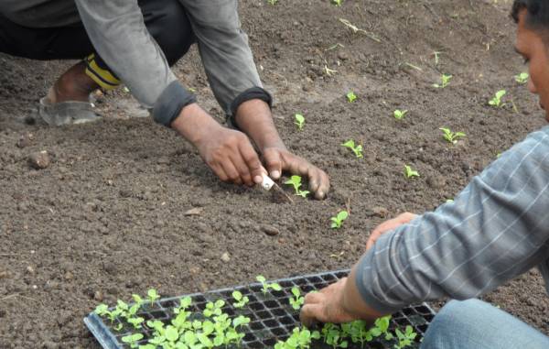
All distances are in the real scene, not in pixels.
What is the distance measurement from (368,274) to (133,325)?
947 millimetres

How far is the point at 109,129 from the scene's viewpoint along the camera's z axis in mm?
3947

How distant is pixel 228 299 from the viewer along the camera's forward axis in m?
2.83

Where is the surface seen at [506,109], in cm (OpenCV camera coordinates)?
(125, -35, 460)

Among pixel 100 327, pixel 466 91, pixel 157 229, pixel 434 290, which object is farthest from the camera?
pixel 466 91

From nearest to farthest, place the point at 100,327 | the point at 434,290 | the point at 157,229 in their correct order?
1. the point at 434,290
2. the point at 100,327
3. the point at 157,229

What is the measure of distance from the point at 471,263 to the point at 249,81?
6.59 feet

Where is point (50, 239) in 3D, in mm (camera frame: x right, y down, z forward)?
(-806, 234, 3068)

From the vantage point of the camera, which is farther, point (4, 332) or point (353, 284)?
point (4, 332)

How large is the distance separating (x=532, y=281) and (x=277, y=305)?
41.0 inches

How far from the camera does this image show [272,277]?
3018 mm

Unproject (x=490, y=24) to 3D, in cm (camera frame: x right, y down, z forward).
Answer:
(146, -101, 576)

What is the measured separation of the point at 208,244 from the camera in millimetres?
3135

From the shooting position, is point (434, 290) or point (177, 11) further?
point (177, 11)

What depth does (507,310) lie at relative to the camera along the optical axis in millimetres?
3041

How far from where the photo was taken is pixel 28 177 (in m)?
3.46

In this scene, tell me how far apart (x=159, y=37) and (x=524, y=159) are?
223 centimetres

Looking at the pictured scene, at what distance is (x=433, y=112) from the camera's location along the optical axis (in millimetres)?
4473

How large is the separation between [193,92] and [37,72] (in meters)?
0.84

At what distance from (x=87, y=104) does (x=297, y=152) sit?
1043mm

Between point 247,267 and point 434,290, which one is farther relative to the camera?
point 247,267

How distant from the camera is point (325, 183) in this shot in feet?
11.7

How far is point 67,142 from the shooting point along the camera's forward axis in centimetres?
375
